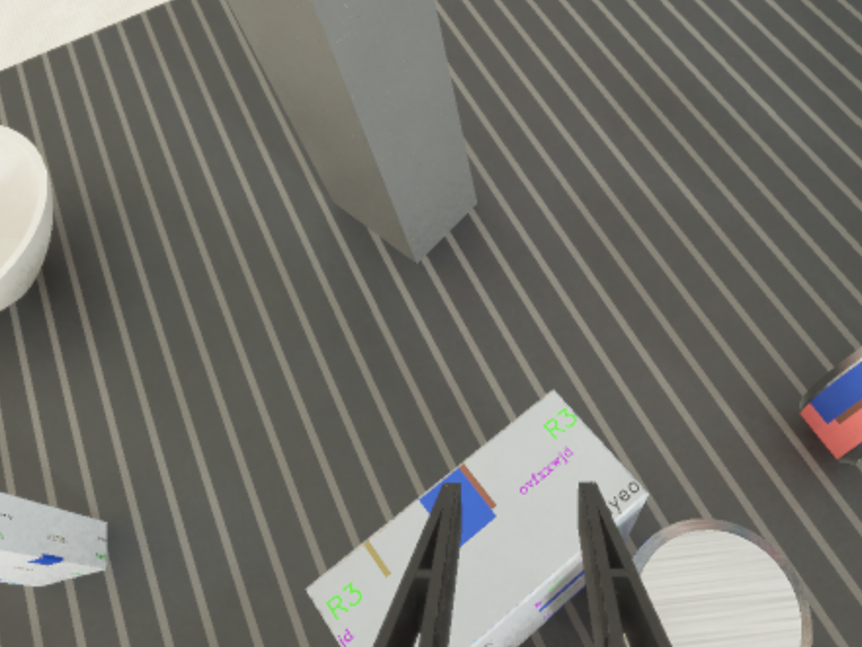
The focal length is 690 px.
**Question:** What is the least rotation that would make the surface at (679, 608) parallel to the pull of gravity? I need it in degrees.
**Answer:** 90

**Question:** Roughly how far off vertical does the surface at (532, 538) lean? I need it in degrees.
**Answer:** 90

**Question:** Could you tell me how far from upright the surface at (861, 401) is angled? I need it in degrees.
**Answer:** 36

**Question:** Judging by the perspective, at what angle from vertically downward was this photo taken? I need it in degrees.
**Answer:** 28

